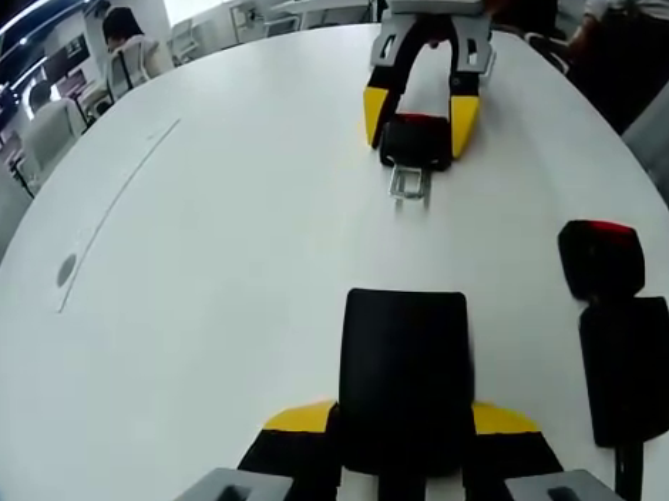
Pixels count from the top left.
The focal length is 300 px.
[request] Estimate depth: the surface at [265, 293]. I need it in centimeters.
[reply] Approximately 17.0 cm
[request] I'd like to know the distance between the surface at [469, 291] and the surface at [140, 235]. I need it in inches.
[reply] Approximately 10.4 in
